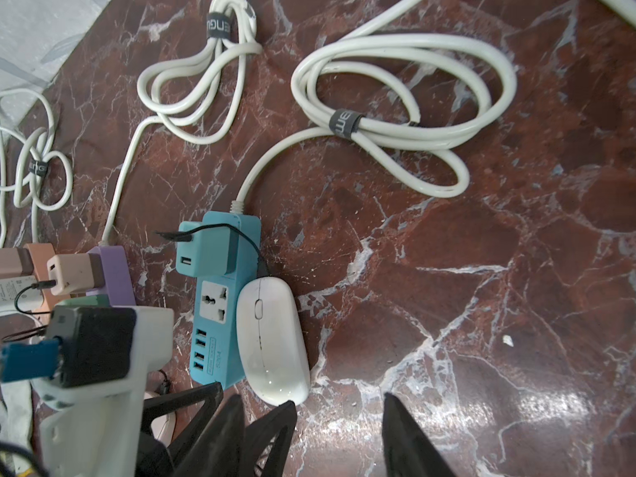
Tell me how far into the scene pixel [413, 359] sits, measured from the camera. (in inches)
8.7 in

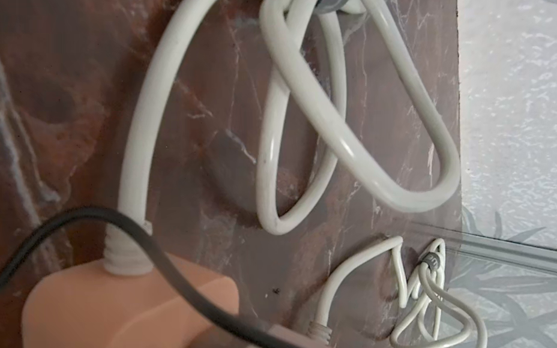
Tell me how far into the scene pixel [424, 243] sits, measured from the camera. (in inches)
20.7 in

